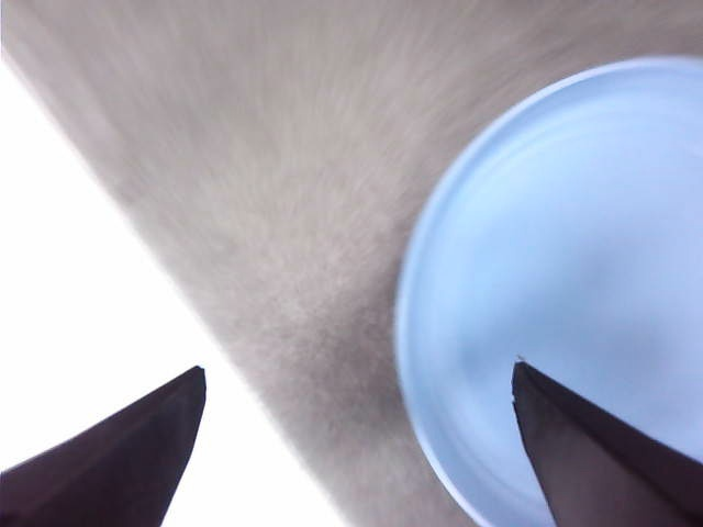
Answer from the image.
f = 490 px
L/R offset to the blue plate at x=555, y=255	Right 0.074 m.
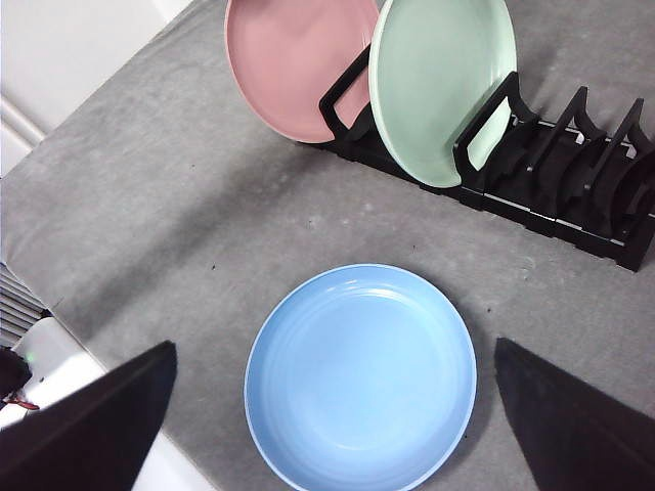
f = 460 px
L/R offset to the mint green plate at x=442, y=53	Right 0.100 m.
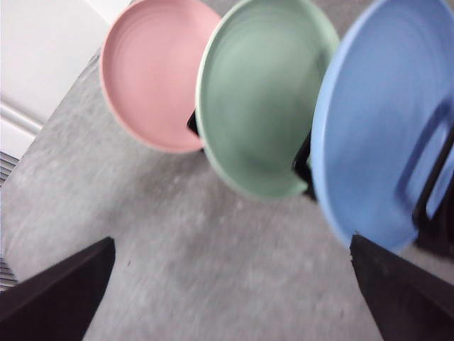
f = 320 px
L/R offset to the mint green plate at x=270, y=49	Right 0.038 m.
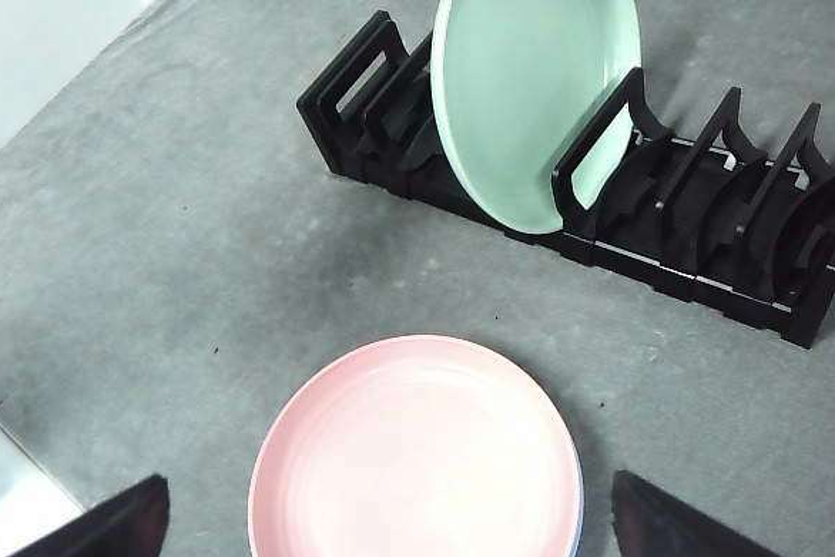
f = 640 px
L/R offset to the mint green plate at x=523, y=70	Right 0.087 m.
